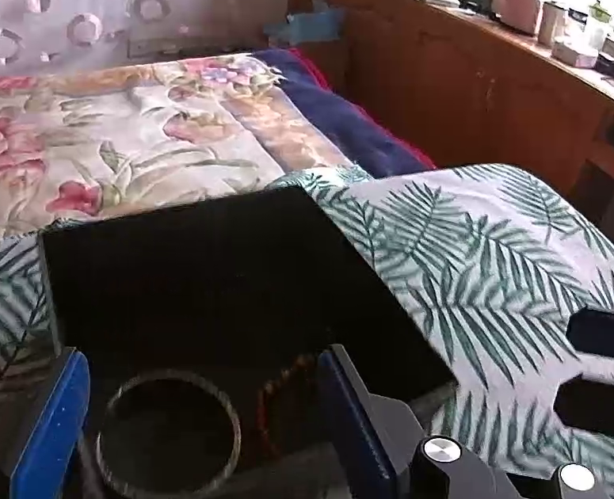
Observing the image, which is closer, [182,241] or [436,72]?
[182,241]

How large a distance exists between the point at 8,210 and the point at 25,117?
0.382 metres

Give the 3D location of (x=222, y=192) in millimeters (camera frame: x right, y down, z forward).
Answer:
(-143, -98, 818)

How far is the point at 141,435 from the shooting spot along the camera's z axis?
0.576 feet

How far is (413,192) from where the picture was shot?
36.7 centimetres

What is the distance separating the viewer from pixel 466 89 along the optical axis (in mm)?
1437

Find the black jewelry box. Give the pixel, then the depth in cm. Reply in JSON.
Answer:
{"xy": [244, 297], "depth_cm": 24.4}

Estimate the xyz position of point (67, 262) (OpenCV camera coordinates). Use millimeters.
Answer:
(-100, 6, 187)

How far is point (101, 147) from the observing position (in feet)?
2.881

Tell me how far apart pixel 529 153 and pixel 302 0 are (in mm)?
1238

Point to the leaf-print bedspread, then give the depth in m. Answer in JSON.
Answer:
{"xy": [482, 249], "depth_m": 0.328}

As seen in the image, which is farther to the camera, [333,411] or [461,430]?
[461,430]

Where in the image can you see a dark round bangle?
(169, 434)

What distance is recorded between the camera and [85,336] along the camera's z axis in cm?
20.3

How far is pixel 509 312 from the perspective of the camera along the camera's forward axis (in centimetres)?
28.5

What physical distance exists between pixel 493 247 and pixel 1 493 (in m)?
0.330

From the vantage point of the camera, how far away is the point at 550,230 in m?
0.368

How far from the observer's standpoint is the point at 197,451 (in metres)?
0.175

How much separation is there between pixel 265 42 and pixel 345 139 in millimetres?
1219

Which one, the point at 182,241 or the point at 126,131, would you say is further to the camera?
the point at 126,131
